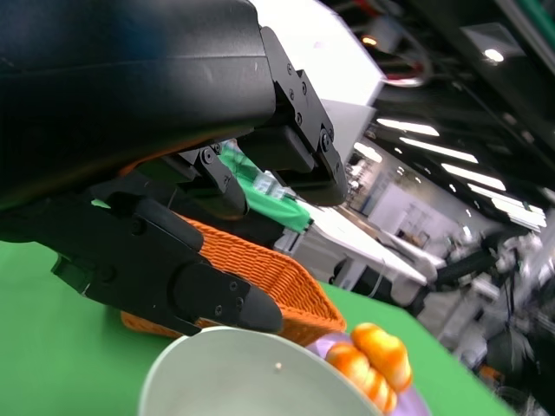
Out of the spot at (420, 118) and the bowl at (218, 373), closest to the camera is the bowl at (218, 373).
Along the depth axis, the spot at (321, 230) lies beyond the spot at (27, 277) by 0.85m.
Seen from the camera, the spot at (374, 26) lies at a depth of 4.70m.
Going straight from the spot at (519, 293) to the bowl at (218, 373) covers 2.69m.
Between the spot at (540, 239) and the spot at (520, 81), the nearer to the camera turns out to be the spot at (540, 239).
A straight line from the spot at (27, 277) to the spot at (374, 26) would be 5.30m long.
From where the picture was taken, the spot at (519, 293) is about 2.32m away.
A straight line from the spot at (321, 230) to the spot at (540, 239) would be 1.93m long.
